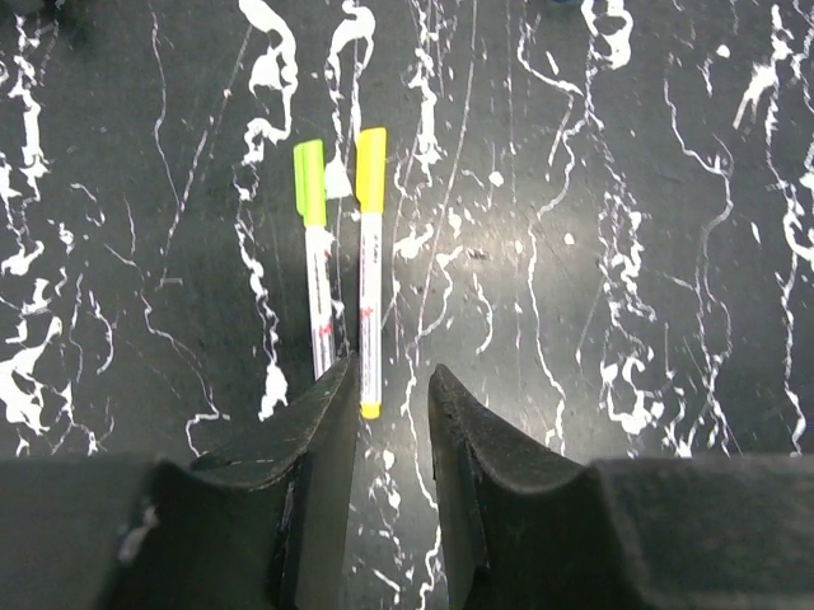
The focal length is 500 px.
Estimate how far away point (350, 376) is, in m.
0.131
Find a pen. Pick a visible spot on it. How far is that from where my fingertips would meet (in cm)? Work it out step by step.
Where the fingertips would meet: at (392, 371), depth ~ 14.9 cm
Pen: at (372, 146), depth ~ 23.6 cm
Ahead = object depth - fingertip depth = 23.6 - 14.9 = 8.7 cm
Right of the fingertips ~ -1.1 cm
Down from the fingertips ~ -9.5 cm
Straight-line distance = sqrt(ahead**2 + right**2 + down**2) = sqrt(8.7**2 + (-1.1)**2 + (-9.5)**2) = 12.9 cm
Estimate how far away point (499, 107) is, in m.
0.249
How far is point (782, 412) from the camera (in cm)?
27.0
